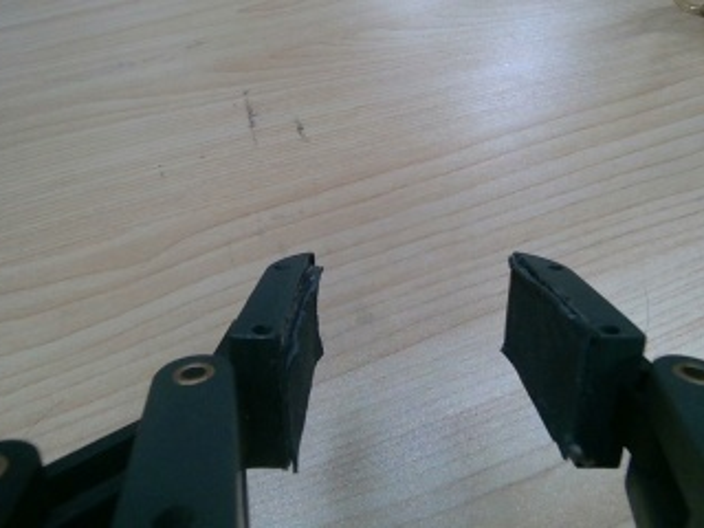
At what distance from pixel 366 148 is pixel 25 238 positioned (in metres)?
0.14

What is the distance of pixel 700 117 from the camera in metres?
0.20

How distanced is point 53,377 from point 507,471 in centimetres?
14.6

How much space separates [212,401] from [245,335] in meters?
0.01

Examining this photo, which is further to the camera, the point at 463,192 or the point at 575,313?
the point at 463,192

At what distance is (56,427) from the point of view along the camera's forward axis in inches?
5.88

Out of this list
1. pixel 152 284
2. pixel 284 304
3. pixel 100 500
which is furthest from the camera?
pixel 152 284

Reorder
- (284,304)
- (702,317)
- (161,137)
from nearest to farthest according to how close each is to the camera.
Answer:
(284,304)
(702,317)
(161,137)

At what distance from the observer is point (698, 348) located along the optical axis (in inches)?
5.62

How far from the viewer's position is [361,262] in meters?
0.17

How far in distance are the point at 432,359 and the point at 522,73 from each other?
0.505 ft

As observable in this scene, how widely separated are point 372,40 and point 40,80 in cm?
18.2

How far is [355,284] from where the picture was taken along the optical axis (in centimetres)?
16.8

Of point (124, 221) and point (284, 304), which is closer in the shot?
point (284, 304)

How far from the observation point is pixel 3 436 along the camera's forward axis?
15.0 centimetres

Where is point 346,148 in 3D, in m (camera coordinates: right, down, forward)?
(-0.002, -0.050, 0.208)

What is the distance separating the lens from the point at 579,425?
0.247 feet

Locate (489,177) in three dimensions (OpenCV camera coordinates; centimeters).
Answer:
(5.5, -3.5, 19.1)

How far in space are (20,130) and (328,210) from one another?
16.8 centimetres

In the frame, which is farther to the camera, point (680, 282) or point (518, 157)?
point (518, 157)

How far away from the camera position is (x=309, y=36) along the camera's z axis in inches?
10.27

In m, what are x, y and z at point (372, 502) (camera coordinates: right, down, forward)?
(0.006, 0.064, 0.128)

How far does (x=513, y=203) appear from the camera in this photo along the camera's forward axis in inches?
7.16
